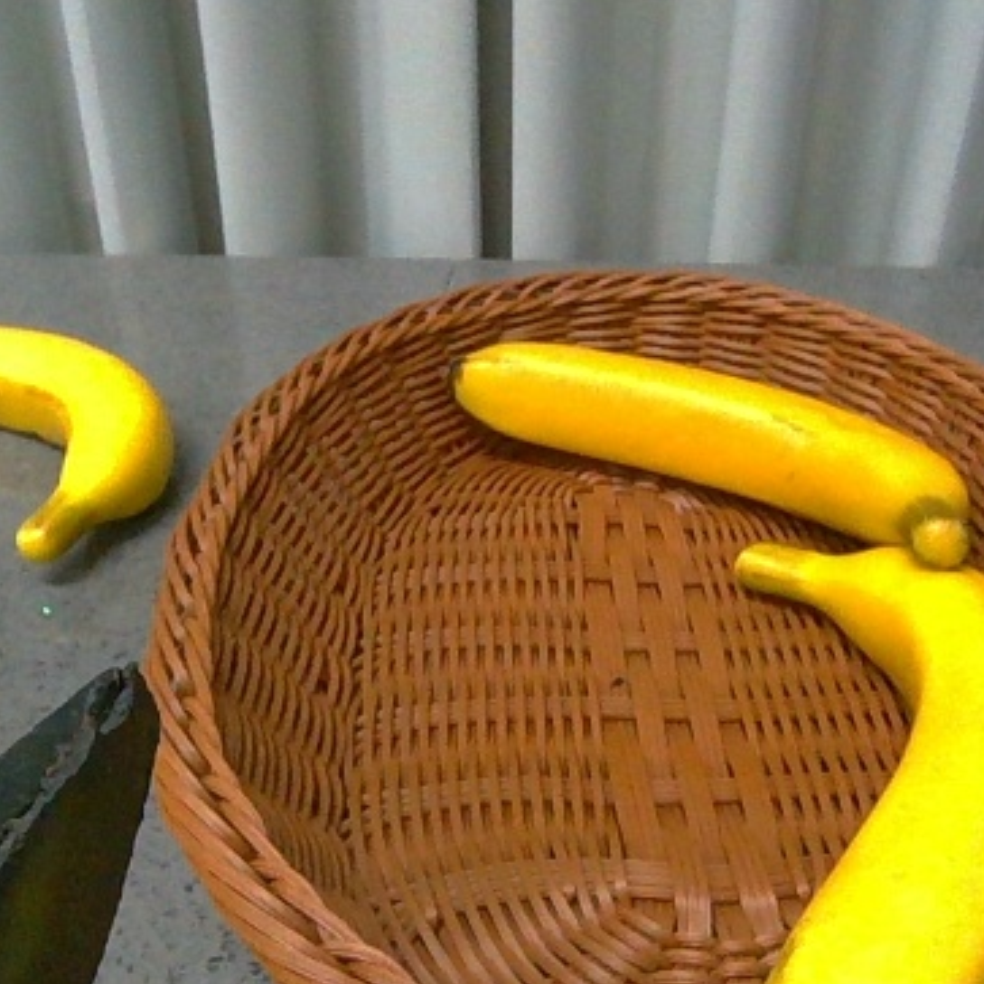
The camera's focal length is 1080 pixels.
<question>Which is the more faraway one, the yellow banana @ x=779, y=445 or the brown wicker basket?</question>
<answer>The yellow banana.</answer>
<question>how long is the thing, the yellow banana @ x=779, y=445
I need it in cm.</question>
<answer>About 17.6 cm.</answer>
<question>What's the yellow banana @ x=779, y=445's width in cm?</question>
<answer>About 3.8 cm.</answer>
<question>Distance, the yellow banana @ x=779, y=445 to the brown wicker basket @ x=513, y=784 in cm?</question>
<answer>About 14.8 cm.</answer>
